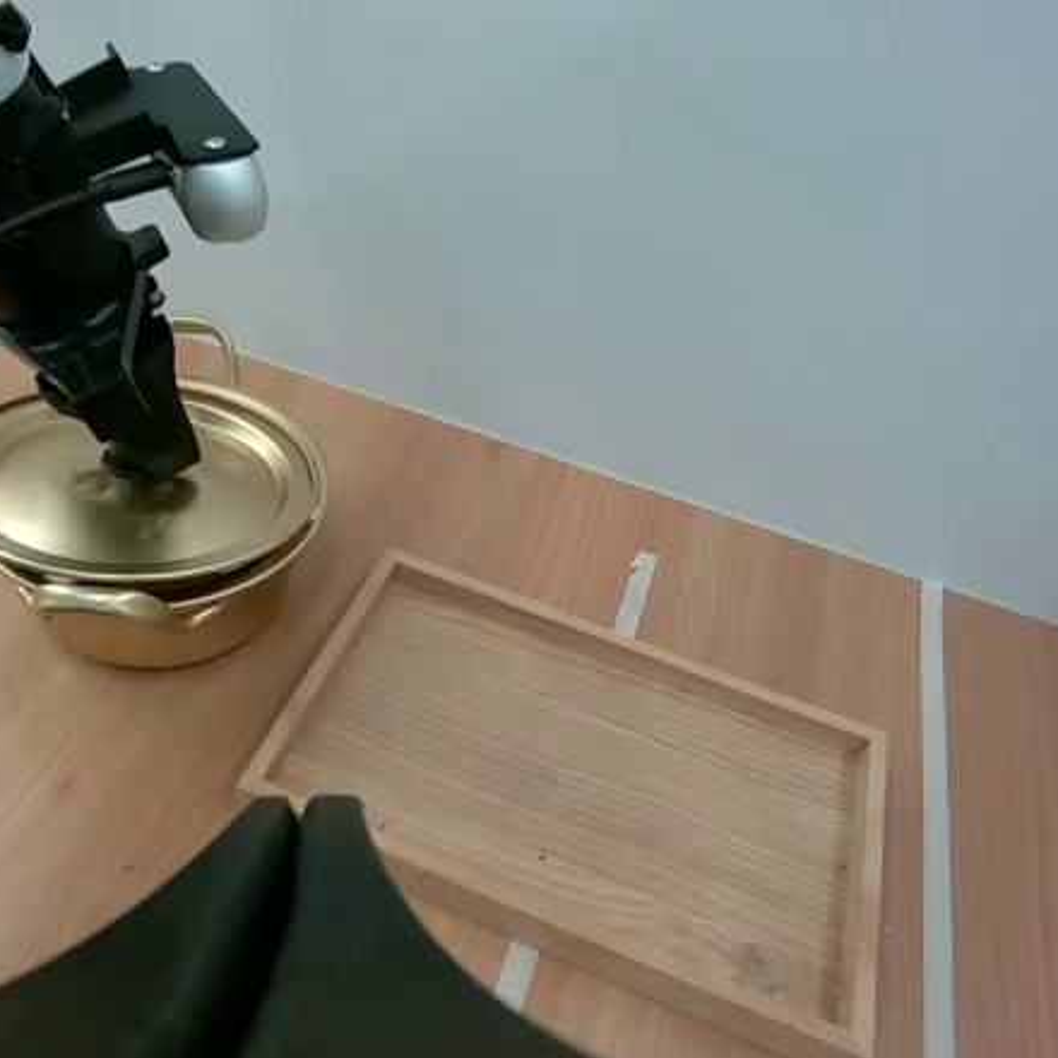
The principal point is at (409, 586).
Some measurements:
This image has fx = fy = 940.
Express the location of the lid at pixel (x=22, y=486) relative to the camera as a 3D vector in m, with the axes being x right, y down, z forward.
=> (-0.171, -0.044, 0.411)
